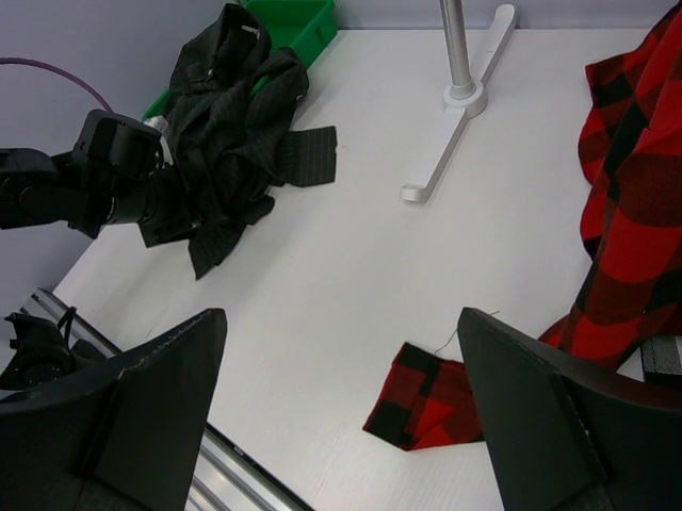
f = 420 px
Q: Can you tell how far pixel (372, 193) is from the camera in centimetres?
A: 57.9 centimeters.
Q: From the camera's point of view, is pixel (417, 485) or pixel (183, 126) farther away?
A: Pixel (183, 126).
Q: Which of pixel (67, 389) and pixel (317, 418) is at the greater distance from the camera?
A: Pixel (317, 418).
